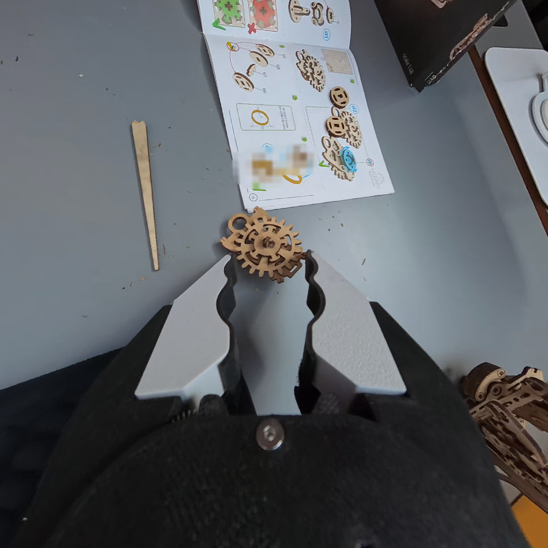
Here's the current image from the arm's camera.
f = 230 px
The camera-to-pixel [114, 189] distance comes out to 6 inches.
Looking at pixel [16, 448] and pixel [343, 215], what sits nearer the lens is pixel [16, 448].
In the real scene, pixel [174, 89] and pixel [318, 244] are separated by 6 inches, point to point.
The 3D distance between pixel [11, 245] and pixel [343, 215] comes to 9 inches.
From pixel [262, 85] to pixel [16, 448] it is 11 inches.
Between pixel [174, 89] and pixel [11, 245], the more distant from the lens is pixel [174, 89].
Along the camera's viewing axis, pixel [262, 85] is 7 inches out.
